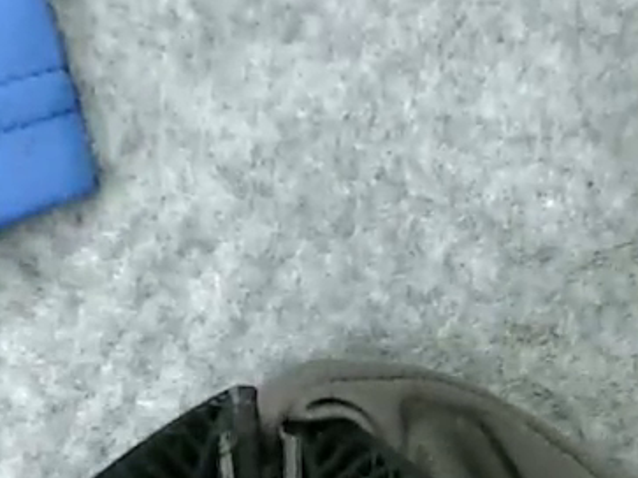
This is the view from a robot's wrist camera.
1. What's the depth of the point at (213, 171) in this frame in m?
I'd say 0.135 m.
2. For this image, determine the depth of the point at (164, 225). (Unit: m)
0.135 m or so.
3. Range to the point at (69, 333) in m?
0.136 m.
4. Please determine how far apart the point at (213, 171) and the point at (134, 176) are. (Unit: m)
Straight line: 0.013 m.
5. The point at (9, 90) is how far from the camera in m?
Close to 0.129 m.
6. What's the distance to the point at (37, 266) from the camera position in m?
Somewhere near 0.135 m.
